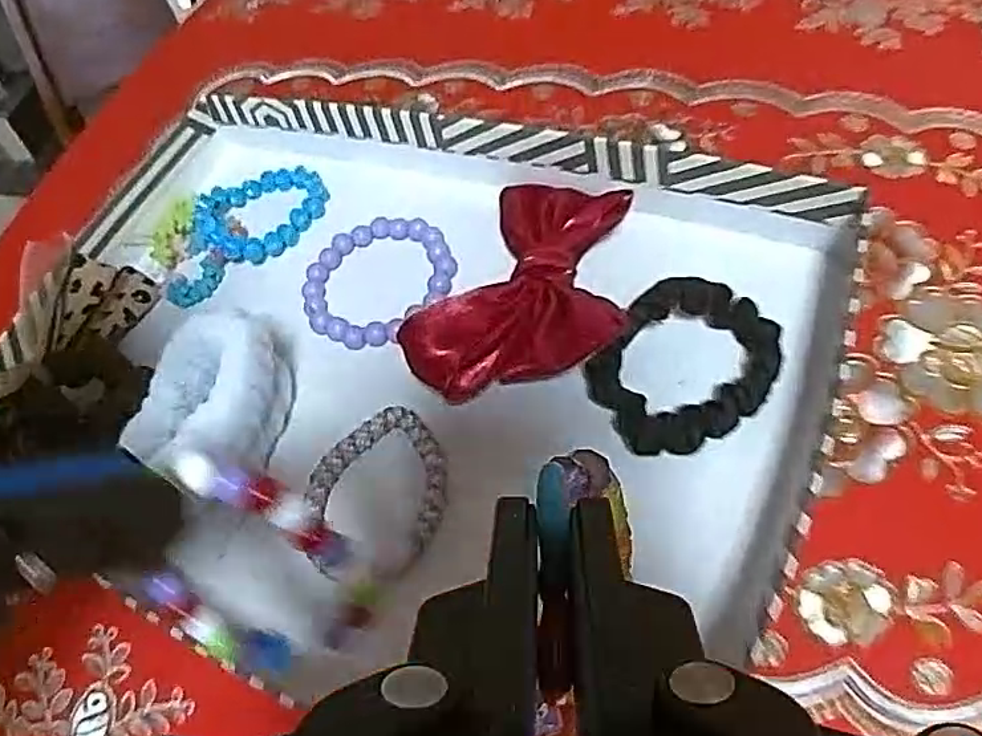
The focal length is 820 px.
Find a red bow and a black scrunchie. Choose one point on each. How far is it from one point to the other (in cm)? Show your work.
Red bow: at (520, 328), depth ~ 28.3 cm
Black scrunchie: at (682, 430), depth ~ 26.3 cm
Gap across the image ~ 6.2 cm
Depth gap = 28.3 - 26.3 = 2.0 cm
Distance = sqrt(gap across the image**2 + depth gap**2) = sqrt(6.2**2 + 2.0**2) = 6.5 cm
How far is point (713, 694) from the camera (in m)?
0.076
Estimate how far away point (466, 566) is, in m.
0.251
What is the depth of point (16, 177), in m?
1.904
